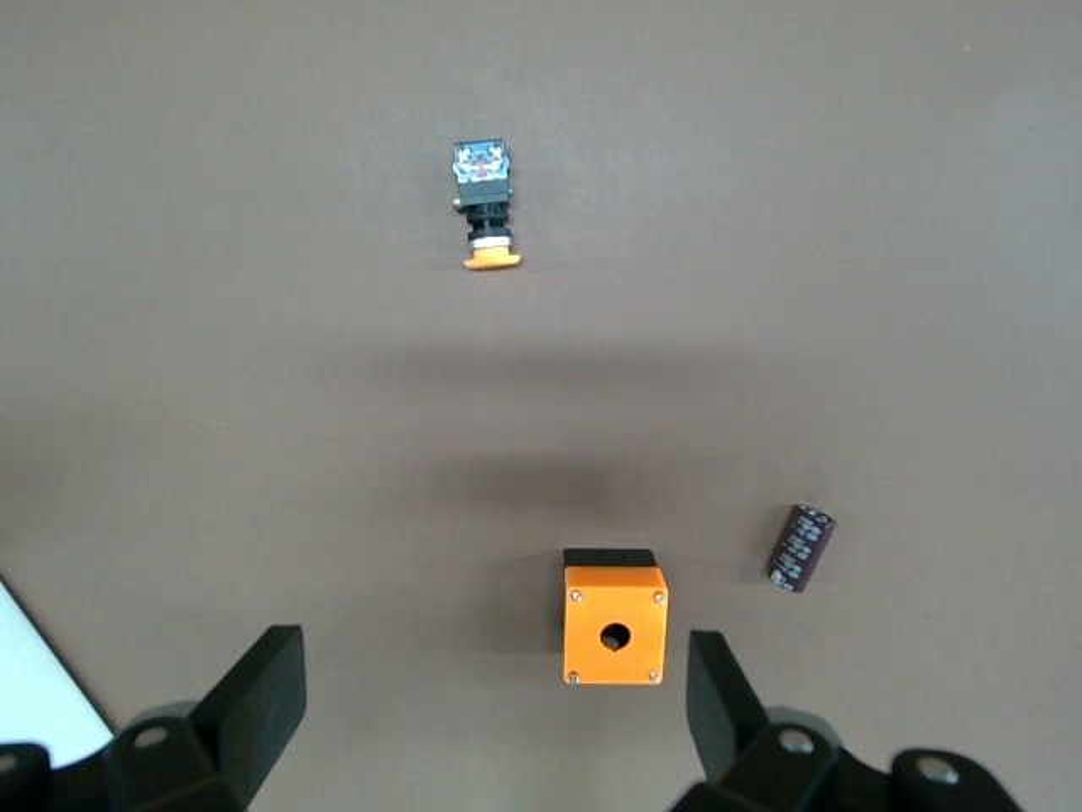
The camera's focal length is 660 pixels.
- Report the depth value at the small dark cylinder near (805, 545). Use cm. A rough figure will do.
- approximately 49 cm
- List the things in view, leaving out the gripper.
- Push-button switch, orange and black box, dark capacitor-like cylinder, part of a white flat object
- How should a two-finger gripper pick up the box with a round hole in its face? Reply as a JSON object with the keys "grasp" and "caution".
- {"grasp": "Close the fingers on two opposite side walls of the box and lift straight up.", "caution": "Use a firm but moderate grip, and don't push a fingertip into the hole."}
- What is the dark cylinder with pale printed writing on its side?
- Probably an electrolytic capacitor
